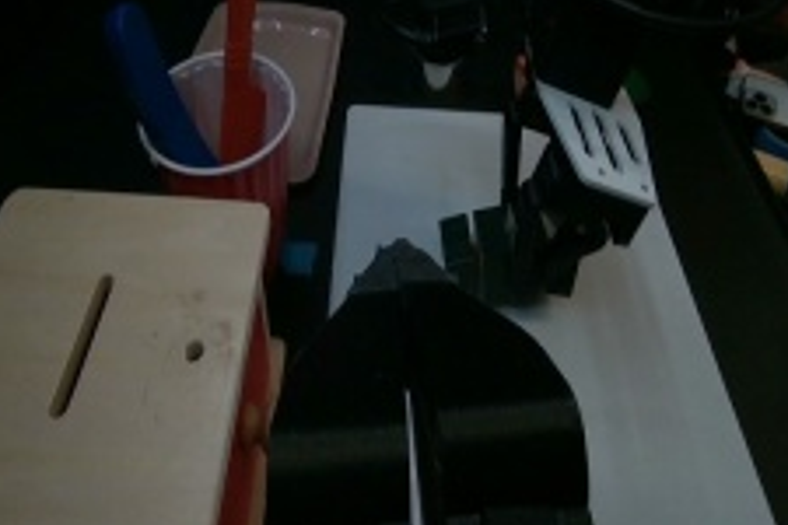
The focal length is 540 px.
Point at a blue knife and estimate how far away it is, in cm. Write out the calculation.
Pixel: (138, 78)
Edges: (134, 101), (168, 84)
Span in the image = √((168 - 134)² + (101 - 84)²) = 38 px
True span ≈ 1.8 cm
Depth = focal length × true span / span in the image = 540 × 1.8 / 38 = 25.6 cm
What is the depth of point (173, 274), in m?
0.241
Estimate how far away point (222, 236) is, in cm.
25.5
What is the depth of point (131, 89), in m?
0.271
